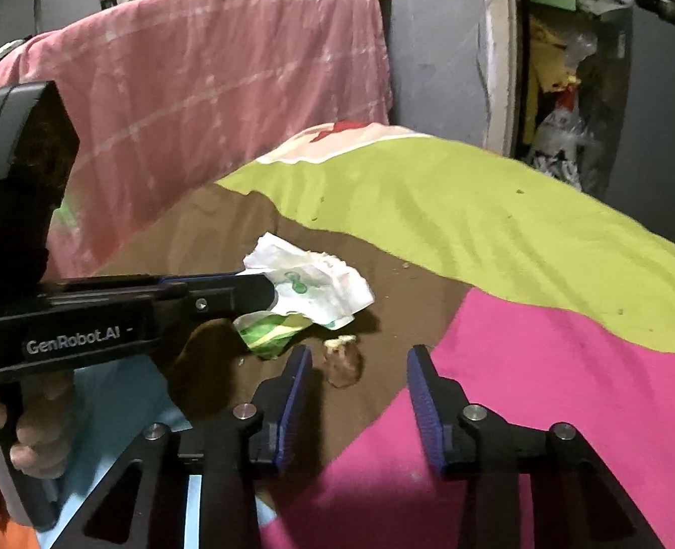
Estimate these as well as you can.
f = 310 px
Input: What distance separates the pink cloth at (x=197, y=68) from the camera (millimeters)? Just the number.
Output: 259
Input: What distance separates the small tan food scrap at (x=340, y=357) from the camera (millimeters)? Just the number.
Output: 123
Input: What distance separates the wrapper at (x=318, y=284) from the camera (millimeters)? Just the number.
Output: 139
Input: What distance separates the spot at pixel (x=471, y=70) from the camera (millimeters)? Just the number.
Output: 484
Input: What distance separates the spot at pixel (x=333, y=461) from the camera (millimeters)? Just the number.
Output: 101
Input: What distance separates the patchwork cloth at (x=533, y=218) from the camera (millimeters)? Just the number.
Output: 181
